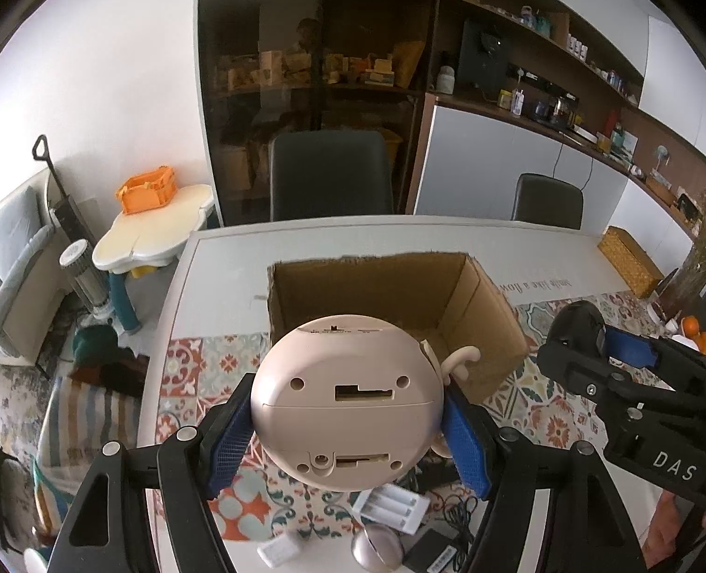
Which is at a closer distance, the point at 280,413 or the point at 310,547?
the point at 280,413

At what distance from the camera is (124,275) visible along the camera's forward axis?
1012 millimetres

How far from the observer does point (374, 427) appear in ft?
0.275

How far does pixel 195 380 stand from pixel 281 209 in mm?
632

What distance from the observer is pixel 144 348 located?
1.119 meters

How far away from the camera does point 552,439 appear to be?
29.7cm

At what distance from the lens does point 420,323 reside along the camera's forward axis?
39.6 centimetres

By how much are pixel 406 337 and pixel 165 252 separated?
3.639 feet

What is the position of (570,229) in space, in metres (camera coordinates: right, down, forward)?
(0.754, -0.210, 0.765)

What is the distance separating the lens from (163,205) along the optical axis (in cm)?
113.1

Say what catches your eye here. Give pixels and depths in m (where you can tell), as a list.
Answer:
- small white block (279, 552)
- round beige toy (346, 401): 0.084 m

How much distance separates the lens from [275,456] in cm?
8.3

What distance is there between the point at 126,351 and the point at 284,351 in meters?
0.458

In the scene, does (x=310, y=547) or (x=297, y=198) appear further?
(x=297, y=198)

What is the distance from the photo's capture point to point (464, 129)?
3.012ft

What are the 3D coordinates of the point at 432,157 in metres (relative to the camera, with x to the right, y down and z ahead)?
(0.307, -0.506, 1.003)

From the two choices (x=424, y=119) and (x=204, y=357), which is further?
(x=424, y=119)

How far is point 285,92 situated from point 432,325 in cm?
102.0
